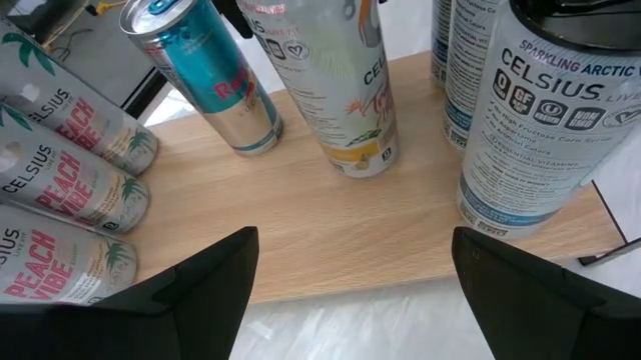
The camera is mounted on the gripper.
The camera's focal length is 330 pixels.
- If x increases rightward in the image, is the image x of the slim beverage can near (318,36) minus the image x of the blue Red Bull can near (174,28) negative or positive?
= positive
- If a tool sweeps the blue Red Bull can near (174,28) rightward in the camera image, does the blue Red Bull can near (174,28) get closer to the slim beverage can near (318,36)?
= yes
